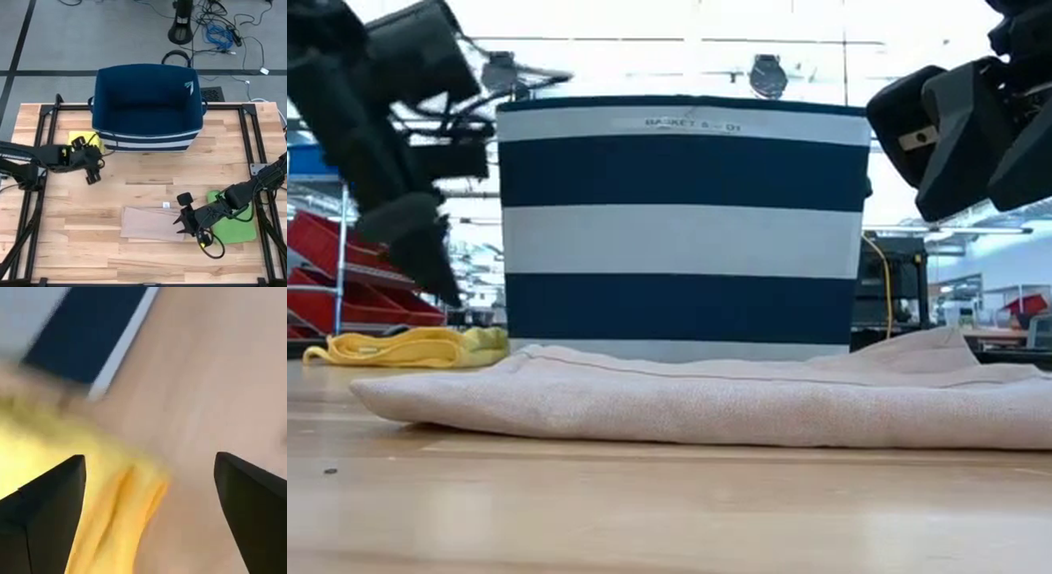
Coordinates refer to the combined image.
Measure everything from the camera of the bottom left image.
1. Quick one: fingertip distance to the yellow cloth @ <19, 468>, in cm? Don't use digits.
Twelve centimetres.
